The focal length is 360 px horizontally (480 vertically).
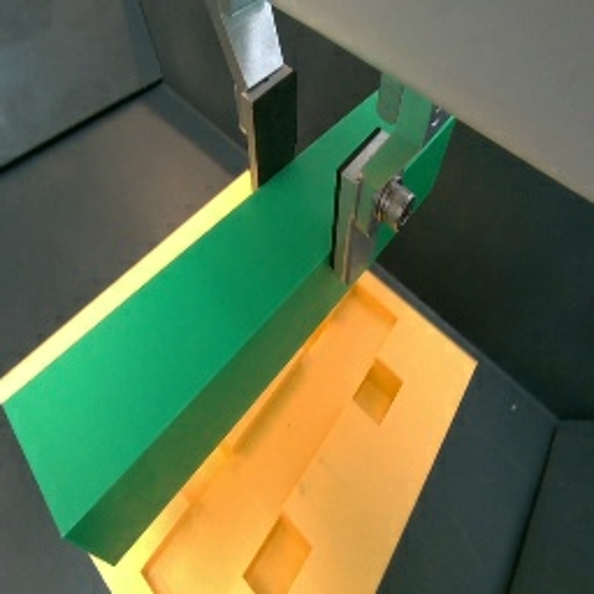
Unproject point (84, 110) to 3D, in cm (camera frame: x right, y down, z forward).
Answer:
(-24.5, -16.7, 42.8)

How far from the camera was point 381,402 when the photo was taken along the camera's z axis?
0.266 metres

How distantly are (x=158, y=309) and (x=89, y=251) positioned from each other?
278 mm

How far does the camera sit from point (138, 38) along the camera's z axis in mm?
463

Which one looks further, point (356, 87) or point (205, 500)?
point (356, 87)

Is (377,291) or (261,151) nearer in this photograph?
(261,151)

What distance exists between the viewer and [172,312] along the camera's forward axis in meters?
0.114

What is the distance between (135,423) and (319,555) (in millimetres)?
139

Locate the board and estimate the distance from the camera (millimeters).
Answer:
(351,442), 226 millimeters

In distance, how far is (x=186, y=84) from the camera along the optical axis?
1.510 feet

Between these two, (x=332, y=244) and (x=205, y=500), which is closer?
(x=332, y=244)

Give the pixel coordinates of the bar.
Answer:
(209, 349)

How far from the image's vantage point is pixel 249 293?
0.119 meters

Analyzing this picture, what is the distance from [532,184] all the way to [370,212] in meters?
0.211

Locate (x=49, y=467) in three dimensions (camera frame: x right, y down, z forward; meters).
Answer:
(-0.061, 0.032, 0.091)

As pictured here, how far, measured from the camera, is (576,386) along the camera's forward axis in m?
0.285

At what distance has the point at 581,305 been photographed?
0.261 m

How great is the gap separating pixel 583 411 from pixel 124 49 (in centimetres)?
56.5

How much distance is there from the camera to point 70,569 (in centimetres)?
22.7
